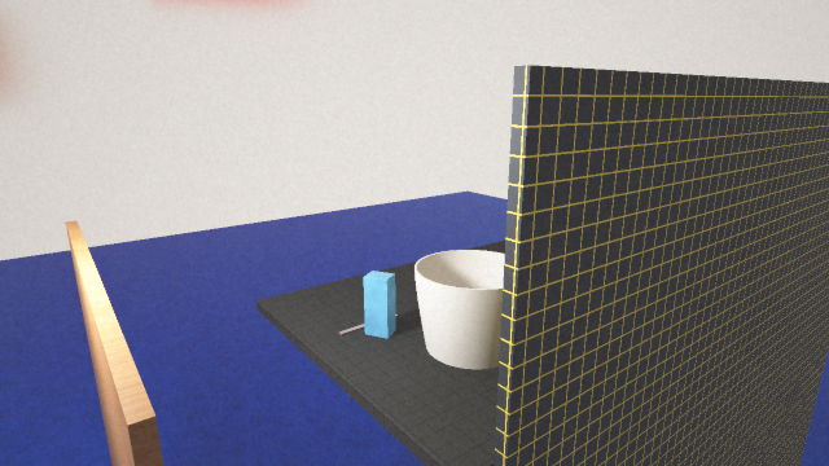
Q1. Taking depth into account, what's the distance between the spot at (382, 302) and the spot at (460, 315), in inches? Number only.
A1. 8.4

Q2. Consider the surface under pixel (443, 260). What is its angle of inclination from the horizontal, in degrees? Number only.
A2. 85

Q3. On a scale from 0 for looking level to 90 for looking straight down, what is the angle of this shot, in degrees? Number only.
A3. 15

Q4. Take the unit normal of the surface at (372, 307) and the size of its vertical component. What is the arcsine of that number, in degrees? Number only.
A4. 0

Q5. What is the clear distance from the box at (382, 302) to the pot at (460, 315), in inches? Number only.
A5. 2.3

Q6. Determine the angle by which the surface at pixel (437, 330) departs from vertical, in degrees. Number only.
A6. 9

